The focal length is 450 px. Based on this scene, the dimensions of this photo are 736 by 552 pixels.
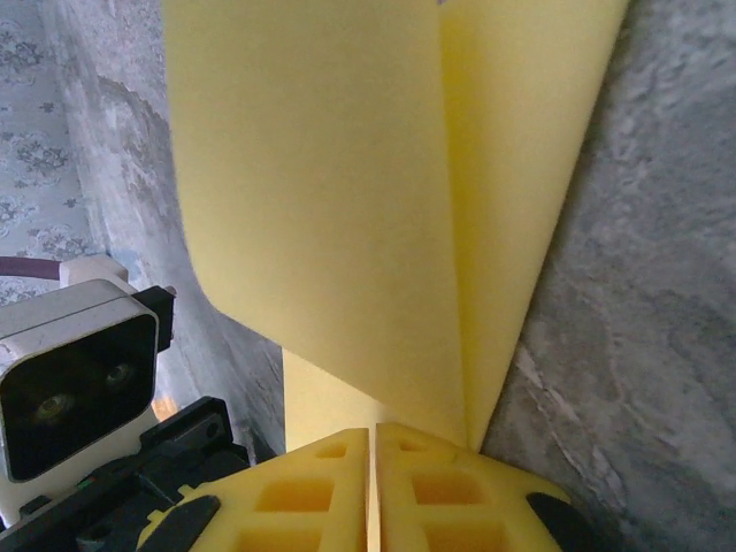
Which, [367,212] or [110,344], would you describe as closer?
[367,212]

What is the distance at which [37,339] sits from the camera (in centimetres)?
10.7

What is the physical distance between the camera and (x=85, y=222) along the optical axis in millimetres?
592

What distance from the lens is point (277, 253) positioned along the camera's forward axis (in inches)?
3.51

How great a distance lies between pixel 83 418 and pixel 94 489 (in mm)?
31

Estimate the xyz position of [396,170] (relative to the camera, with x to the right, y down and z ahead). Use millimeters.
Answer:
(4, -16, 69)

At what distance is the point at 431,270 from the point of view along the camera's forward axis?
2.78 inches

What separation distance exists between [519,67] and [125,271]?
5.98 inches

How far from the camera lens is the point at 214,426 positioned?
18.8 centimetres

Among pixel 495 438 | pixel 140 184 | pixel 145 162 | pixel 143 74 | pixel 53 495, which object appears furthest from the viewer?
pixel 140 184

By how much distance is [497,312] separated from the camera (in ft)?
0.214

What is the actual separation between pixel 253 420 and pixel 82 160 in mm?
407

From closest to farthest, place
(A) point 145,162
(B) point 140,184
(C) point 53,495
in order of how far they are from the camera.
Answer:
1. (C) point 53,495
2. (A) point 145,162
3. (B) point 140,184

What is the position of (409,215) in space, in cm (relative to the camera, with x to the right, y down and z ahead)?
(0.6, -0.9, 7.0)

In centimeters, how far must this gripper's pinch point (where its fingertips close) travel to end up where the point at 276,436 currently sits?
8.3

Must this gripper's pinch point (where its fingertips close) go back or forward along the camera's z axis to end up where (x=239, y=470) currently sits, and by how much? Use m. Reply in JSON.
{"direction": "forward", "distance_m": 0.061}

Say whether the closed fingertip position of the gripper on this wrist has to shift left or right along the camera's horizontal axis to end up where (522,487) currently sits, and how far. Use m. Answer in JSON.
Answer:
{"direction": "right", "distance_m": 0.021}

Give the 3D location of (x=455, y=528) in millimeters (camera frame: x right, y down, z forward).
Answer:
(11, 33, 58)

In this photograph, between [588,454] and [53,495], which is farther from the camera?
[53,495]

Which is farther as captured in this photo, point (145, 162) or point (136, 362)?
point (145, 162)

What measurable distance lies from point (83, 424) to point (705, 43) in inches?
6.04

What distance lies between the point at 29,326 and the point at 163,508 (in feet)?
0.223

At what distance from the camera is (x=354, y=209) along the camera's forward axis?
76 millimetres

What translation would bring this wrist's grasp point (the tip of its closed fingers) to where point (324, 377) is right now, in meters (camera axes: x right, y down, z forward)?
(-0.012, -0.010, 0.019)

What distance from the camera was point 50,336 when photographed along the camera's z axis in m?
0.109

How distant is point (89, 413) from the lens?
12.6 centimetres
